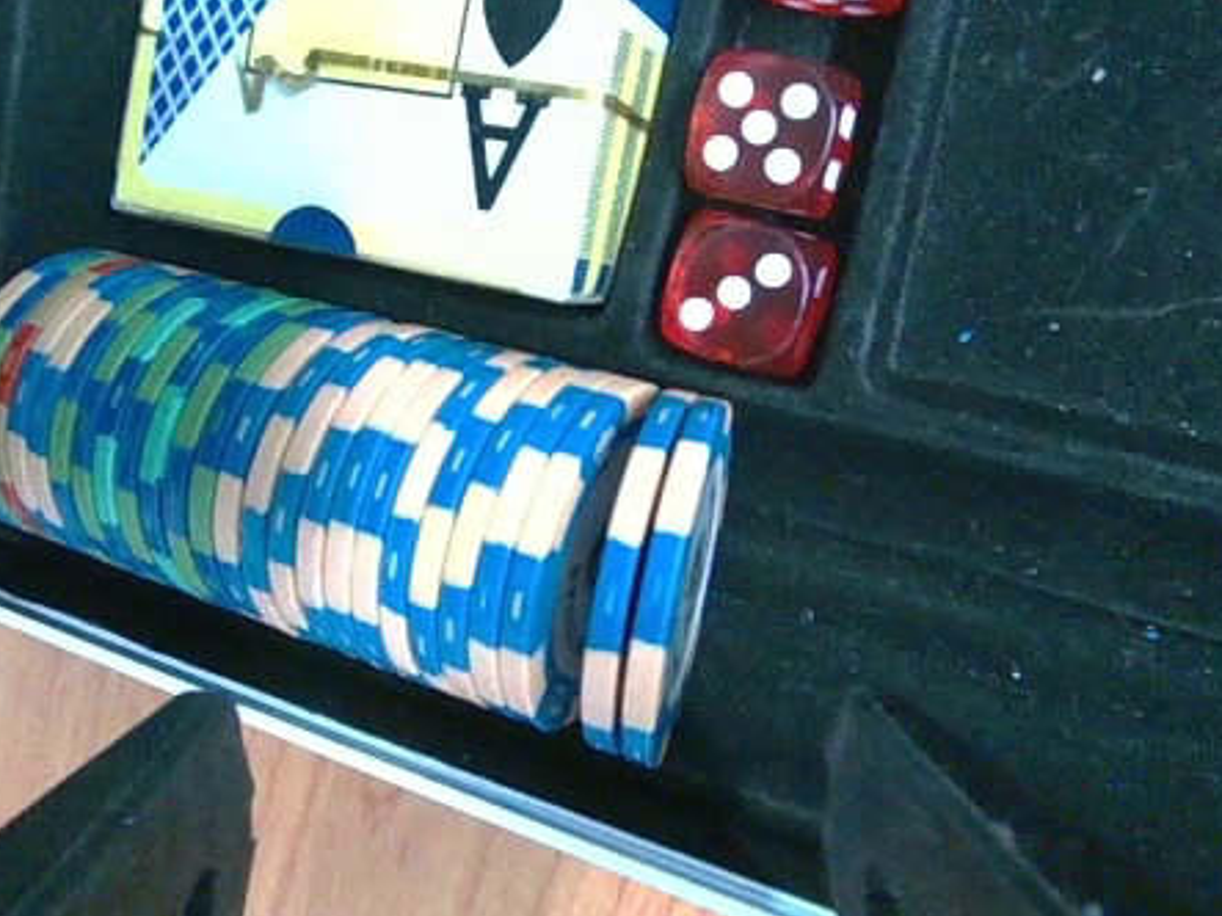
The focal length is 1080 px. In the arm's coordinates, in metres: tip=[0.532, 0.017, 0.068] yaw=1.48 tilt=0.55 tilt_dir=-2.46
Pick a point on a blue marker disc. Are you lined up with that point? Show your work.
Blue marker disc: pixel (690, 500)
Spot straight below the gripper: (582, 717)
Error right in the picture ≈ 0.010 m
Error up in the picture ≈ 0.021 m
Picture right, in the arm's axes = (cos(yaw), sin(yaw)) = (cos(1.48), sin(1.48)) = (0.091, 0.996)
Picture up, in the arm's axes = (-sin(yaw), cos(yaw)) = (-0.996, 0.091)
Move = error right × picture right + error up × picture up = 0.010 × (0.091, 0.996) + 0.021 × (-0.996, 0.091) = (-0.020, 0.012) m
Target = tip + move = (0.532, 0.017) + (-0.020, 0.012) = (0.512, 0.029) m
Length of the move = √((-0.020)² + 0.012²) = 0.023 m
Lined up (within 0.02 m)? 0.023 ≥ 0.02, so no
